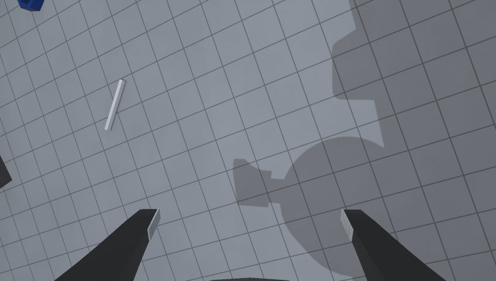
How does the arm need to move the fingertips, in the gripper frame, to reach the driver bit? 12.0 cm to the left, then 0.9 cm up, then 15.4 cm forward.
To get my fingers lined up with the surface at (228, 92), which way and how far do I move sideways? 1.8 cm to the left.
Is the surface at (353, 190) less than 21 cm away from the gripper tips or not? Yes.
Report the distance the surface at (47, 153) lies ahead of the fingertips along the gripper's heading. 16.7 cm.
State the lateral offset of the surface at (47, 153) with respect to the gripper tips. 19.9 cm to the left.
